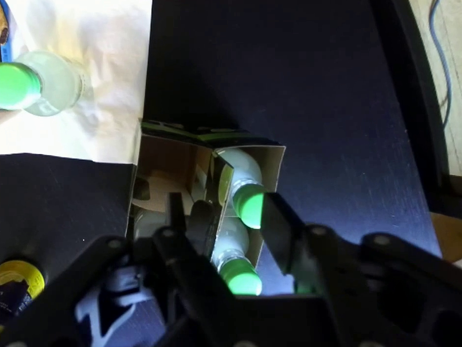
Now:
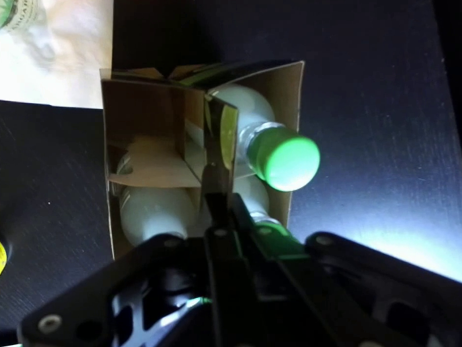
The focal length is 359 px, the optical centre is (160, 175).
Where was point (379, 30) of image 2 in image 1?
[353, 107]
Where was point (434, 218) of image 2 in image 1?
hidden
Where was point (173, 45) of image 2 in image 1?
[191, 116]
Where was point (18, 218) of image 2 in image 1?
[56, 252]
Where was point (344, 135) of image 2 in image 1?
[329, 188]
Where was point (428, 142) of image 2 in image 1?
[399, 195]
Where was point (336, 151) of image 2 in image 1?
[323, 202]
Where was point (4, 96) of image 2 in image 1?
[55, 153]
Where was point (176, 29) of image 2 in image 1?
[193, 104]
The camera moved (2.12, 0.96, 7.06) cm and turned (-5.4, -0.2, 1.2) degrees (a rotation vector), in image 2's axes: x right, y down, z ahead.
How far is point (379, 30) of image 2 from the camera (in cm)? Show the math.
Same point in image 1: (353, 107)
Lens distortion: small
With the camera's turn undone = (353, 107) rotated by (5.4, 0.2, -1.2) degrees = (357, 67)
Disparity in y = 67 − 30 = 37 px
Pixels from centre = 67 − 175 = -108 px
Depth = (focal length × move down − pixels from centre × move ahead) ÷ disparity = (359 × 0.96 − (-108) × 7.06) ÷ 37 = (344.64 − (-762.48)) ÷ 37 = 1107.12 ÷ 37 = 29.9 cm
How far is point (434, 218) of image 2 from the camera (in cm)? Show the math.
Same point in image 1: hidden, so can't triangulate
Depth ≈ 36.9 cm
